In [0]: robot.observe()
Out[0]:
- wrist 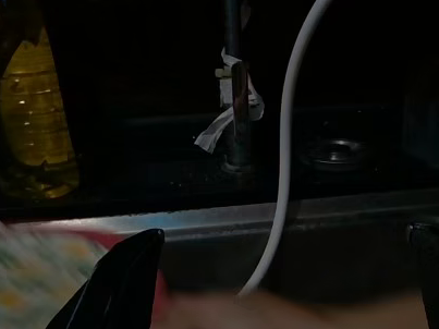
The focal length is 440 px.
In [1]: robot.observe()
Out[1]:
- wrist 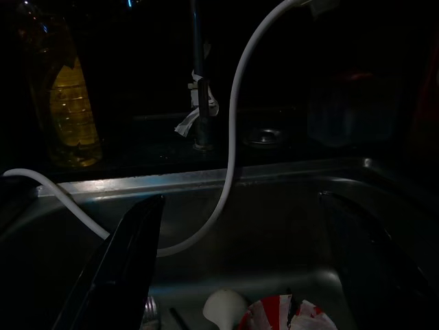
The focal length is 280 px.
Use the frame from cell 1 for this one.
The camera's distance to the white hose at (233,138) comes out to 398 millimetres.
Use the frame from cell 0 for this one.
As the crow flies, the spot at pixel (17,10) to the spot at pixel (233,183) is 247 millimetres.
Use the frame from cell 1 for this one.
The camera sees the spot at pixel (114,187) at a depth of 408 millimetres.
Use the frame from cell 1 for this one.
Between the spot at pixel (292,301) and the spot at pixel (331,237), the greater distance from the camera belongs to the spot at pixel (292,301).
